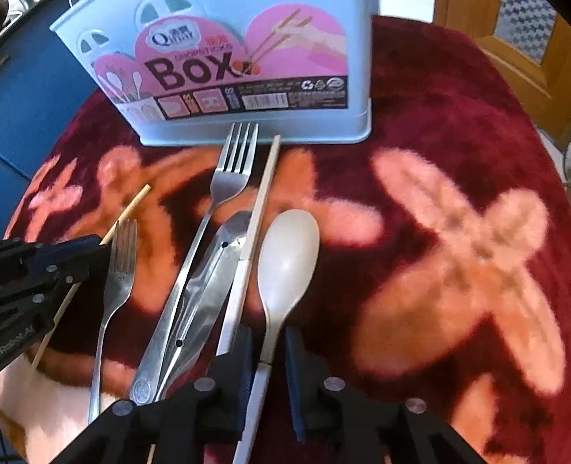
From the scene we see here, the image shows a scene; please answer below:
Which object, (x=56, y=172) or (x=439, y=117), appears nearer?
(x=439, y=117)

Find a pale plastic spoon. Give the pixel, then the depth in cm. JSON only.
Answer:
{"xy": [287, 254], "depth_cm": 12.8}

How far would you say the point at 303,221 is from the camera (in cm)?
13.9

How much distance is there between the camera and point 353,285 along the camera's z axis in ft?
0.409

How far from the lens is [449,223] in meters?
0.136

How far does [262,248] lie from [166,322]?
0.209 ft

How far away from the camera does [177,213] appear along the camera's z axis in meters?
0.159

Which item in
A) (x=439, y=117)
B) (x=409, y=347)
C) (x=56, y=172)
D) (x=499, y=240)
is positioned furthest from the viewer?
(x=56, y=172)

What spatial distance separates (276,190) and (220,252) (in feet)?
0.162

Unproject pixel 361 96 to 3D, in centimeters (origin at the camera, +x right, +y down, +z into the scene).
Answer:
(4.5, -8.1, 14.2)

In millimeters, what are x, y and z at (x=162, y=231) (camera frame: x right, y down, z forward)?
(-75, -2, 154)

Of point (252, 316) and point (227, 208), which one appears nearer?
point (252, 316)

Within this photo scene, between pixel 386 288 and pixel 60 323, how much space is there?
212mm

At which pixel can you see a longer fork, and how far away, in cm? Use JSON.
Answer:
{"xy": [231, 170], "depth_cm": 16.6}

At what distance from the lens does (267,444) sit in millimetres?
94

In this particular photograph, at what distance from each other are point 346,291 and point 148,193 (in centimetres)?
14.5

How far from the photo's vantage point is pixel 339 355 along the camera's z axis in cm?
10.9

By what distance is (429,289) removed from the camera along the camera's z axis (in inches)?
4.64

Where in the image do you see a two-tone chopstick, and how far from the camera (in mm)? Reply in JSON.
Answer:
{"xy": [260, 210], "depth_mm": 147}

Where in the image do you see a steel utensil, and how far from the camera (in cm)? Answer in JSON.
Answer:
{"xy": [199, 293], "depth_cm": 12.7}

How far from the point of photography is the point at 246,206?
0.154 metres
